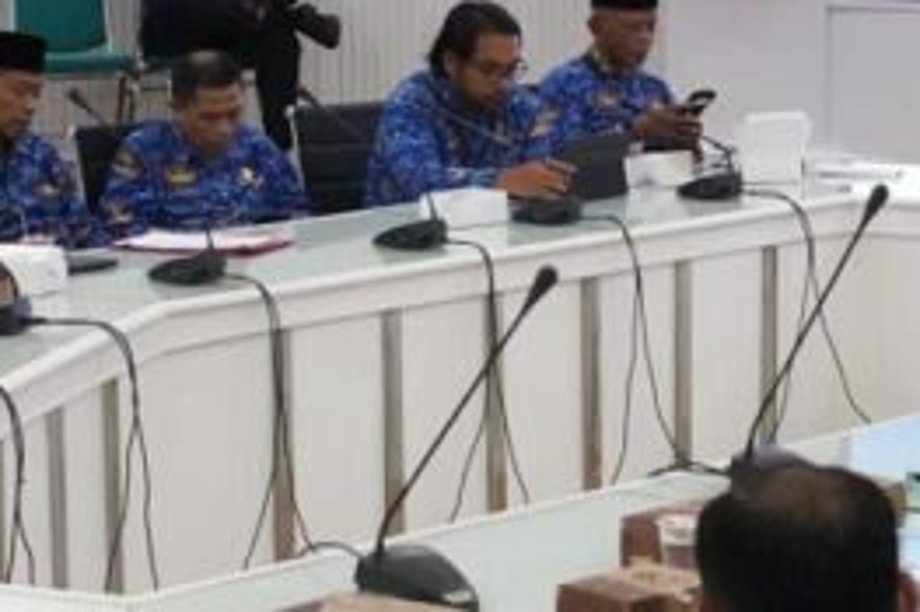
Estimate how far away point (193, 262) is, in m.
5.590
